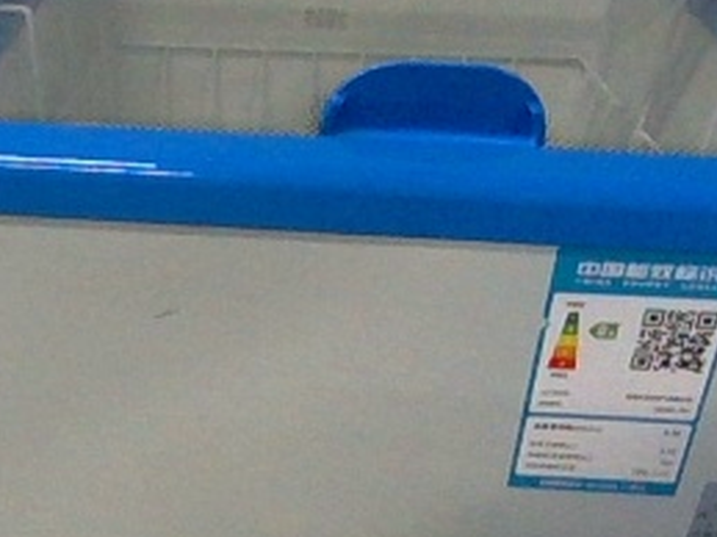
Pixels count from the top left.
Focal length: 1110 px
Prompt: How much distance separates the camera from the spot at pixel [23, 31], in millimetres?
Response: That's 600 mm.

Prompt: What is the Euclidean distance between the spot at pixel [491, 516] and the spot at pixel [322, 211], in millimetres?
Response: 151 mm

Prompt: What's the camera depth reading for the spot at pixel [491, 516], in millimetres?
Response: Estimated at 451 mm.

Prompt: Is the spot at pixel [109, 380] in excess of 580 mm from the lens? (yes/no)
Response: no

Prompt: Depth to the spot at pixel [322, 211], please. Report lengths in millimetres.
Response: The depth is 383 mm.

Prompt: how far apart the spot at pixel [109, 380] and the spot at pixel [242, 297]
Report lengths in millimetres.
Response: Straight line: 64 mm.

